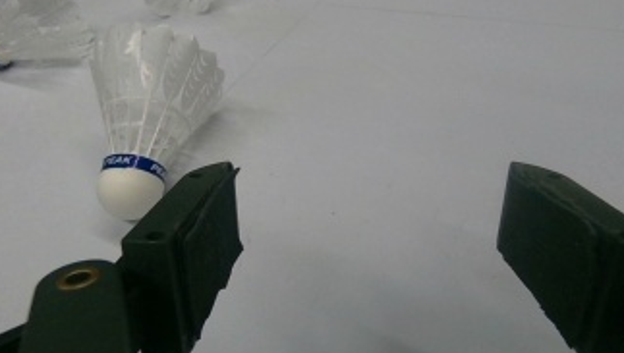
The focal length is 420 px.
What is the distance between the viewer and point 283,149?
0.203 metres

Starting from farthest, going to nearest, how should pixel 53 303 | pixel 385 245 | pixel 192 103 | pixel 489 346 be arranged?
pixel 192 103 → pixel 385 245 → pixel 489 346 → pixel 53 303

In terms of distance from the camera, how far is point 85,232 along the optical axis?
0.613ft

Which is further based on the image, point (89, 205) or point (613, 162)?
point (89, 205)

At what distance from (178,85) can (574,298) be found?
6.65 inches

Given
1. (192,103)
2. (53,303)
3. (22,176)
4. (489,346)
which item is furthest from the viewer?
(22,176)

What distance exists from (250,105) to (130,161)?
0.261 feet

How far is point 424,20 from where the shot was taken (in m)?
0.272

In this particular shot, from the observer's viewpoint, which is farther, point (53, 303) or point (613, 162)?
point (613, 162)

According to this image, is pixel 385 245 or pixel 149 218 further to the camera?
pixel 385 245

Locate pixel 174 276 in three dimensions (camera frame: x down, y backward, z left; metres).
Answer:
(0.017, -0.071, 0.023)

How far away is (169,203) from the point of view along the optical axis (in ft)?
0.270

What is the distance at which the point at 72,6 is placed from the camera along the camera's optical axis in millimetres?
299

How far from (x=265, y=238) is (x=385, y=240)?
0.155 feet

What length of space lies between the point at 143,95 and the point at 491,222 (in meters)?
0.152

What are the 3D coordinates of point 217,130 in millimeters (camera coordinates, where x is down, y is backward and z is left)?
(-24, -221, 49)

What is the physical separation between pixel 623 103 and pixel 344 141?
13.4 cm

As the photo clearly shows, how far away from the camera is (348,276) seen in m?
0.149

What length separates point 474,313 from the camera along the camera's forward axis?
0.133 meters

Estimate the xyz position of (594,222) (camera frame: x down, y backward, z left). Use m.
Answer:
(0.008, -0.069, -0.049)

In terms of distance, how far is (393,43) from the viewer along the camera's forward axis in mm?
256

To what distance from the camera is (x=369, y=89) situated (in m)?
0.226

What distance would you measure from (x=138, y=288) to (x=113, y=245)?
0.121m
